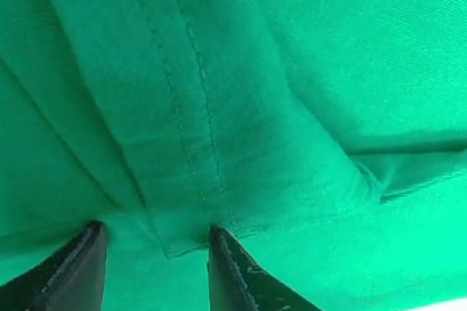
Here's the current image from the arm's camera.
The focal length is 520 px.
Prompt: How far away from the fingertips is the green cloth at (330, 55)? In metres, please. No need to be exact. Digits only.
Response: 0.07

